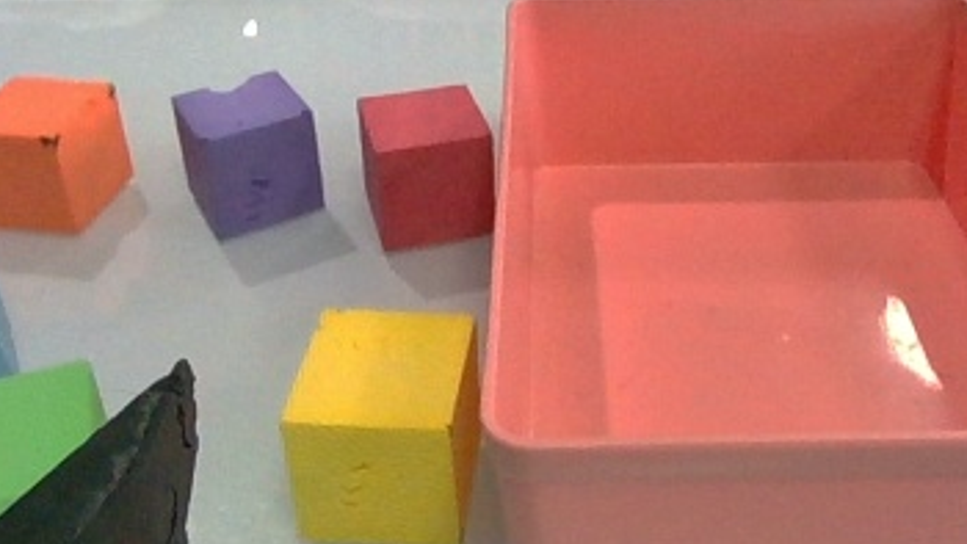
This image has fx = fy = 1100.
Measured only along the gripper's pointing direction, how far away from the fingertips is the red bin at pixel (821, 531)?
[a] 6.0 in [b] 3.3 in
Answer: a
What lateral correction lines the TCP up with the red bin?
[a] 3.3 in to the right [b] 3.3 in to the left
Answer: a
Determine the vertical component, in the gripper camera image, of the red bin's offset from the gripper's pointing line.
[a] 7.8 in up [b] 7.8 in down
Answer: b
